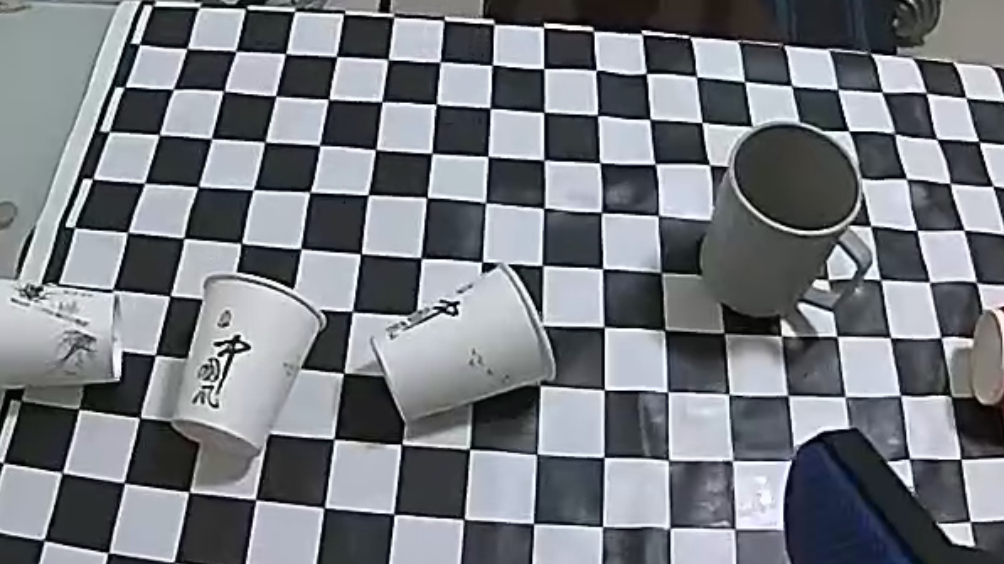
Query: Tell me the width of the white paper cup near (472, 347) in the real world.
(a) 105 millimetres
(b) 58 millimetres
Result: b
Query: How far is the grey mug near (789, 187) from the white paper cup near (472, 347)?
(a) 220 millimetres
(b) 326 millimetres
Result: a
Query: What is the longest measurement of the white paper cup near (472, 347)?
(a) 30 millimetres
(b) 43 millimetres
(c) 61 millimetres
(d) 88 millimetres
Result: d
